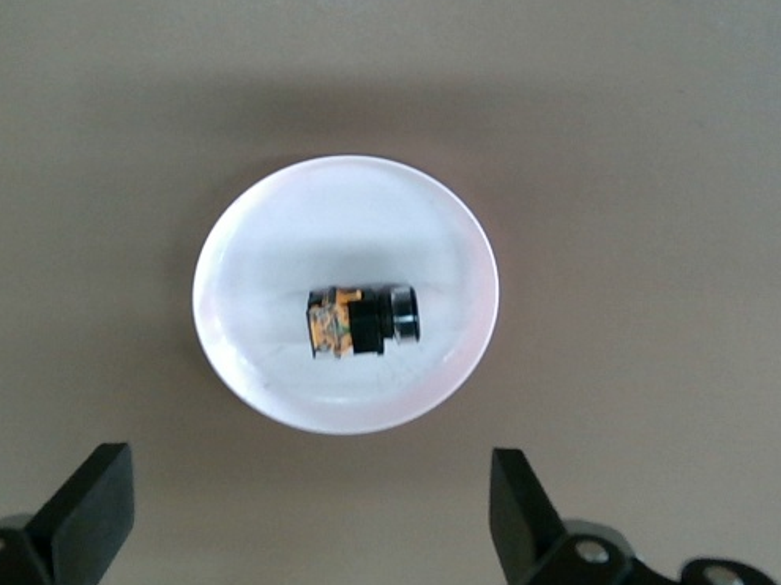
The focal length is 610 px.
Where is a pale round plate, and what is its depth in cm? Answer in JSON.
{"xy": [330, 221], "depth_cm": 37.1}
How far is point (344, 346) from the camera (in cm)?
36.8
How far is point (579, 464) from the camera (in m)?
0.44
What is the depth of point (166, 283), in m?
0.38
